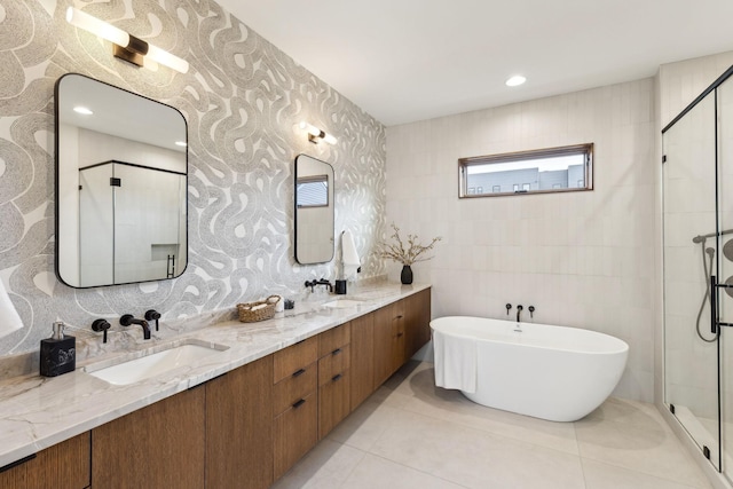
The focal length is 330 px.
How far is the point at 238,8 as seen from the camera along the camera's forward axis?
1959mm

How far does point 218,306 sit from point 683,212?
126 inches

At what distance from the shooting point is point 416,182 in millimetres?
3809

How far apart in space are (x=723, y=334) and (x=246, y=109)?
125 inches

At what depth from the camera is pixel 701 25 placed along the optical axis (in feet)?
6.93

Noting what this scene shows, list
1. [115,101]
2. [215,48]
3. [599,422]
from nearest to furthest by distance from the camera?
[115,101]
[215,48]
[599,422]

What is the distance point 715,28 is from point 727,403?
233 cm

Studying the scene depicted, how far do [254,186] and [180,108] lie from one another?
60 cm

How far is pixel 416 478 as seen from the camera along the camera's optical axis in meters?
1.88

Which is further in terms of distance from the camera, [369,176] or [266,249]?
[369,176]

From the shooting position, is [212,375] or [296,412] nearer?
[212,375]

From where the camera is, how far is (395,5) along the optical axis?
6.40ft

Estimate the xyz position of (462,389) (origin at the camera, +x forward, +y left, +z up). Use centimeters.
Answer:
(266, -77, -118)

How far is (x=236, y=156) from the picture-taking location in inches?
80.3

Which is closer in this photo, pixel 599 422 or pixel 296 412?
pixel 296 412

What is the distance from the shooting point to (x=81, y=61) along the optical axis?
138 cm

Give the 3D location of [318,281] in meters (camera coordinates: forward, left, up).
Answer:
(2.73, 0.39, -0.30)

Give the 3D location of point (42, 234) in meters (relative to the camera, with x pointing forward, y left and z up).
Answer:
(1.27, 1.25, 0.04)

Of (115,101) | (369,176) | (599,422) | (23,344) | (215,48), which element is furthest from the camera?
(369,176)

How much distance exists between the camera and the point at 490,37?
2244 mm

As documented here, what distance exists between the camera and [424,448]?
216 cm

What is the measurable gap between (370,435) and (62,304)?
6.30 ft

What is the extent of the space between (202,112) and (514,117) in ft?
9.40
